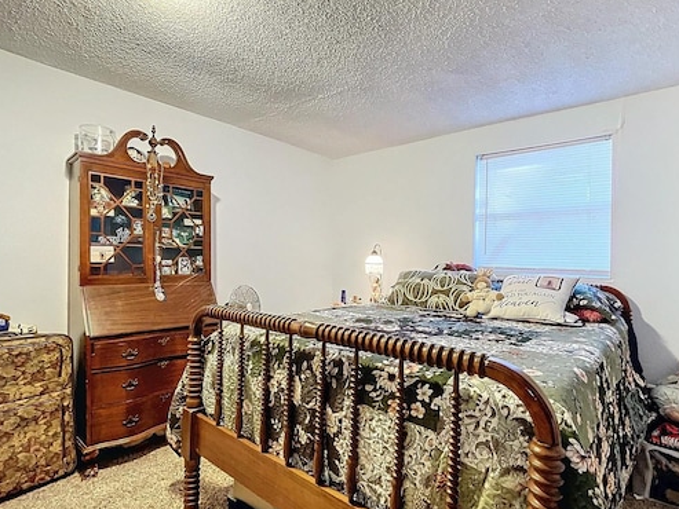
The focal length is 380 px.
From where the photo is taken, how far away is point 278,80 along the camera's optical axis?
8.20 feet

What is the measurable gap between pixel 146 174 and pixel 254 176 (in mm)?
1133

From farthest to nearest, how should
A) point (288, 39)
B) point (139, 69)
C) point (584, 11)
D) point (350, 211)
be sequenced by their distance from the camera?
point (350, 211) > point (139, 69) > point (288, 39) > point (584, 11)

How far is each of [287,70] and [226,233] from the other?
5.04ft

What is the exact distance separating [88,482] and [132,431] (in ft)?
0.97

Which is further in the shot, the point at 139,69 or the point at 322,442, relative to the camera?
the point at 139,69

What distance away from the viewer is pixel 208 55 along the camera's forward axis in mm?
2234

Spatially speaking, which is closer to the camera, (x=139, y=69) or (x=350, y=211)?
(x=139, y=69)

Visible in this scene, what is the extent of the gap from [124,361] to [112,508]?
2.45 feet

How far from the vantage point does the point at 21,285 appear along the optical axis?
2386 mm

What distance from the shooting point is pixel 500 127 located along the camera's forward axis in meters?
3.10

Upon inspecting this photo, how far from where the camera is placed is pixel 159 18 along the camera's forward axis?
6.22 ft

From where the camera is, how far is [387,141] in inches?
144

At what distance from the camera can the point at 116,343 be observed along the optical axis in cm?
229

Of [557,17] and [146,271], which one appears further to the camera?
[146,271]

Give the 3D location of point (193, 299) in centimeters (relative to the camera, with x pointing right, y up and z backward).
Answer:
(-103, -32, -279)

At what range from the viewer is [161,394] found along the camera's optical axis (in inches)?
97.1

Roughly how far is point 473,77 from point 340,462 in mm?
2262

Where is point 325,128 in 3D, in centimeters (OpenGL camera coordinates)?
(-11, 112, -339)

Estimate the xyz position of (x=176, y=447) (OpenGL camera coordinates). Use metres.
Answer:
(-0.76, -0.92, -1.85)

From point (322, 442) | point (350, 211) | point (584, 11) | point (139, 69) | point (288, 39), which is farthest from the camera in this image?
point (350, 211)

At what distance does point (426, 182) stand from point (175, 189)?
2.15 m

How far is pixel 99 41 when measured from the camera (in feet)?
7.07
